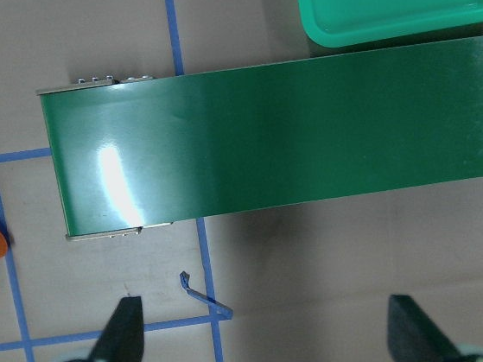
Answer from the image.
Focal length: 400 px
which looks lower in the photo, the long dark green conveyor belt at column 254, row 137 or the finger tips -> The finger tips.
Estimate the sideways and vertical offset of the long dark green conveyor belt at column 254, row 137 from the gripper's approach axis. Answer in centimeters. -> 0.6 centimeters to the right, then 5.0 centimeters up.
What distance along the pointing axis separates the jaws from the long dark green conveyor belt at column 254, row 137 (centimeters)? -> 25.9 centimeters.
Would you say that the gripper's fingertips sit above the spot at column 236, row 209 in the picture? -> No.
